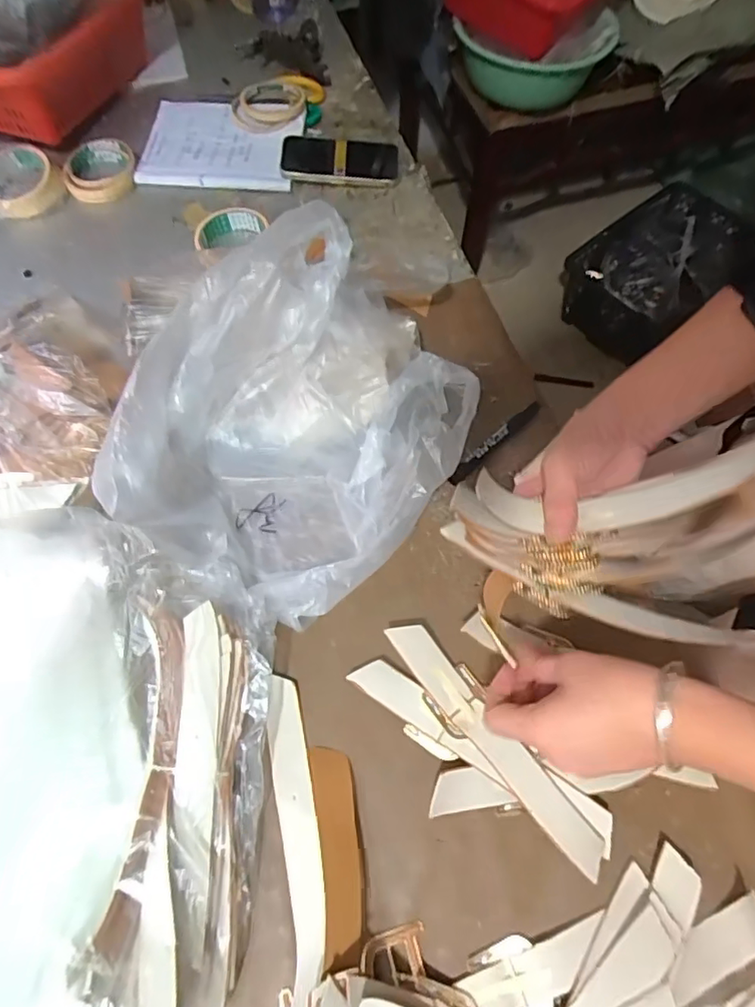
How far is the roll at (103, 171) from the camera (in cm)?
70.4
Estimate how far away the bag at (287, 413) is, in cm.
49.1
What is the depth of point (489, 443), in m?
0.546
